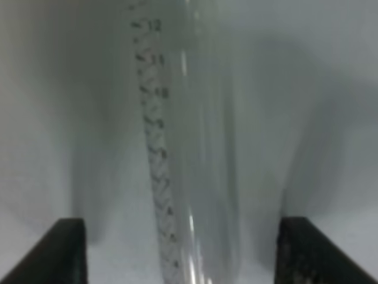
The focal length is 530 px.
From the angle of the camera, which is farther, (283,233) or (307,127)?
(307,127)

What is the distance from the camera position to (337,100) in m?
0.134

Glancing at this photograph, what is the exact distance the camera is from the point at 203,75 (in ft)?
0.438

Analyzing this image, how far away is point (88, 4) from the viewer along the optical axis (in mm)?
125

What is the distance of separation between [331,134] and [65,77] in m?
0.069

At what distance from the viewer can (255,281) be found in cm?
14.9

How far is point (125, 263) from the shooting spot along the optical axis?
150 mm

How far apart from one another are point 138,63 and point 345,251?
0.076 meters

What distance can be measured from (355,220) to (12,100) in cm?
9.5

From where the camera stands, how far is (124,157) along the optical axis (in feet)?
0.453

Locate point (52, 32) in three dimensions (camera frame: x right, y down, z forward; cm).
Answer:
(-3.3, -2.7, 12.8)

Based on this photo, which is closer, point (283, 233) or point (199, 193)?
point (283, 233)

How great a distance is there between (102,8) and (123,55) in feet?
0.041

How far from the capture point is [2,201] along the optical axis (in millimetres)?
143

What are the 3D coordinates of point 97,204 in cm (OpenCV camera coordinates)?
(-2.5, 1.7, 14.2)

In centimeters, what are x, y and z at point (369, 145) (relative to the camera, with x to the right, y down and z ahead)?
(4.6, 0.1, 13.9)

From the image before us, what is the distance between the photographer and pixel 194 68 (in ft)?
0.434

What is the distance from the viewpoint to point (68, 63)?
0.130m

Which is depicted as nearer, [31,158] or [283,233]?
[283,233]

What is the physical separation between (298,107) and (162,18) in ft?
0.134
